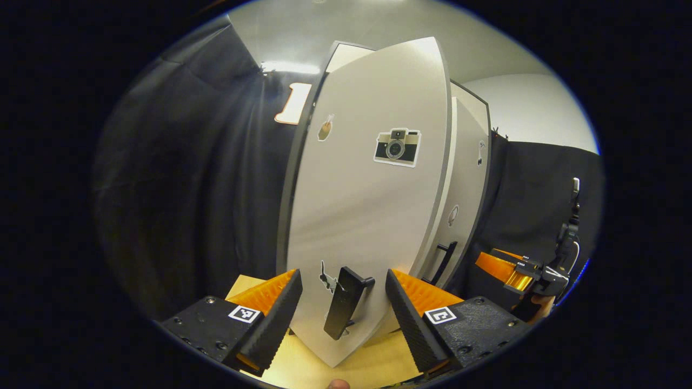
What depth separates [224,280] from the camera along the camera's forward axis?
59.5cm

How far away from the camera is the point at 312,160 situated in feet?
0.749

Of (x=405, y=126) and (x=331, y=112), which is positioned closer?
(x=405, y=126)

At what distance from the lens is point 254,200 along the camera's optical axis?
714mm

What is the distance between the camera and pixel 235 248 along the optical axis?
2.295ft

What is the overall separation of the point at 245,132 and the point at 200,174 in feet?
1.037

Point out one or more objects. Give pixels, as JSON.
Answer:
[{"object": "white ceiling", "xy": [379, 21]}]

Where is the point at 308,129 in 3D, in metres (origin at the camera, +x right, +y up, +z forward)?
(-0.057, 0.120, 0.249)

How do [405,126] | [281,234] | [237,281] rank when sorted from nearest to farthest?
[405,126]
[281,234]
[237,281]

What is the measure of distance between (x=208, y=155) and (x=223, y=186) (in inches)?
6.60

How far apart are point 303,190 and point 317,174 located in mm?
42

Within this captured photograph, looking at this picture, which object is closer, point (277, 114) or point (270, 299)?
point (270, 299)

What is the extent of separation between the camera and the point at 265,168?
0.713 metres

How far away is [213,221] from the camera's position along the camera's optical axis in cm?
57.1

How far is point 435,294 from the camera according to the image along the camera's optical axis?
8.0cm

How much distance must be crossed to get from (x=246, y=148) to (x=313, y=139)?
0.622 metres

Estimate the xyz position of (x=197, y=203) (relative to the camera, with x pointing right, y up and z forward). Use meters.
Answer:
(-0.570, -0.030, 0.483)

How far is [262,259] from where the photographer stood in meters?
0.753
